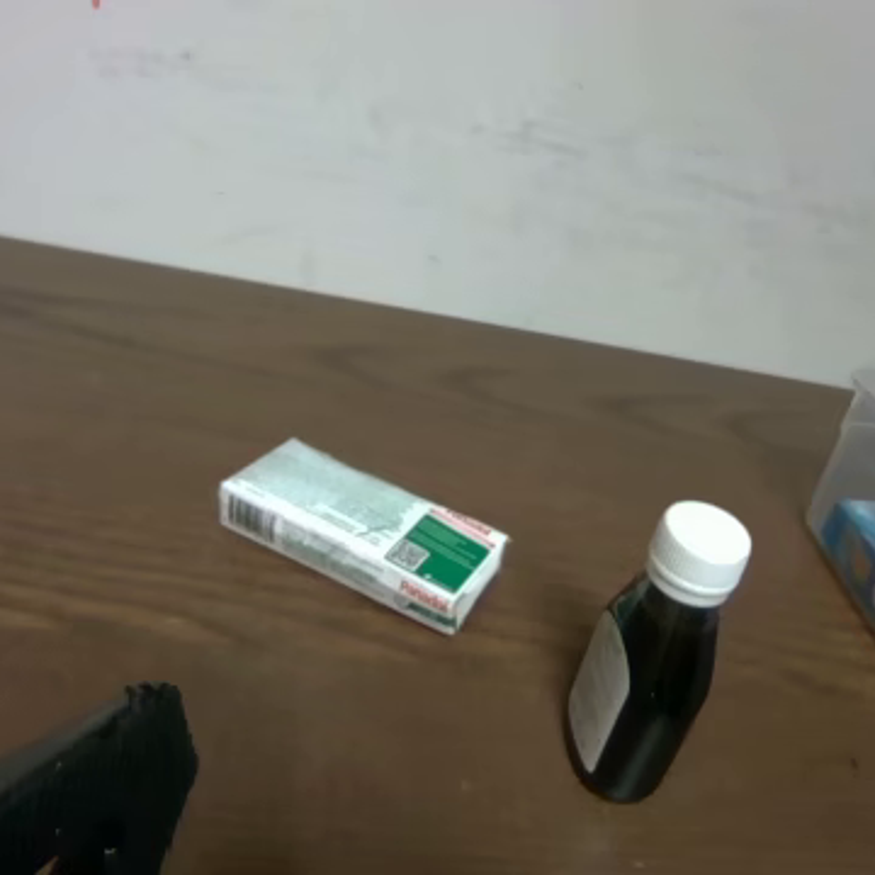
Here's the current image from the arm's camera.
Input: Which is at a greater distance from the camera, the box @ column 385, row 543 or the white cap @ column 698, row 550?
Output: My answer is the box.
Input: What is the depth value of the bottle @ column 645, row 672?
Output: It's about 26.1 cm away.
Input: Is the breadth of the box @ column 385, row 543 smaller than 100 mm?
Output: yes
